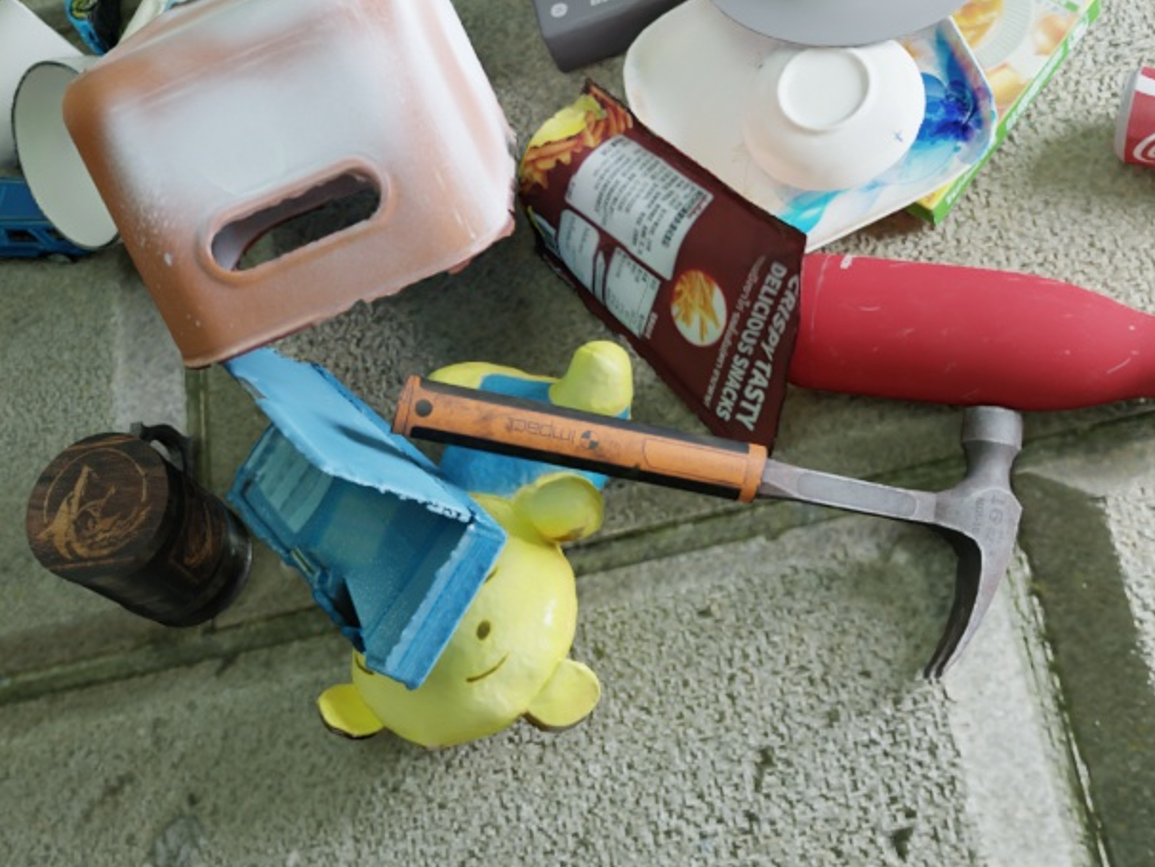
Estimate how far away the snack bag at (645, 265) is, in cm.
94.4
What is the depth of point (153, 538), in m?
0.915
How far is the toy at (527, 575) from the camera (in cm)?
91.0
